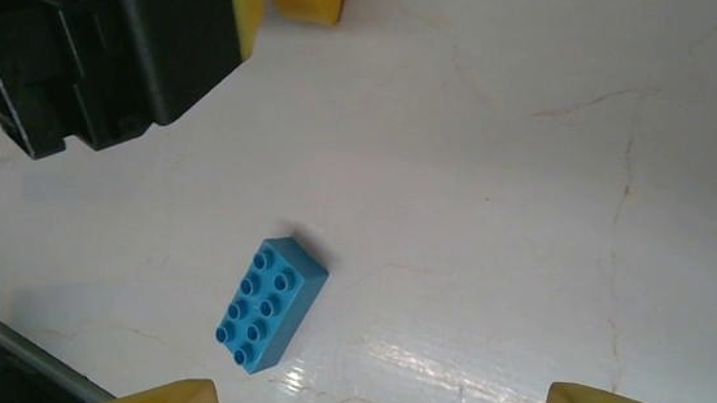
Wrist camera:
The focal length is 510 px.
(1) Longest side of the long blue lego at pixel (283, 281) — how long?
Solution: Around 6.6 cm.
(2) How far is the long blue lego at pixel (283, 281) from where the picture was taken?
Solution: Around 24.2 cm.
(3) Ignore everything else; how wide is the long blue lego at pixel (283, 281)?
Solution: Around 3.4 cm.
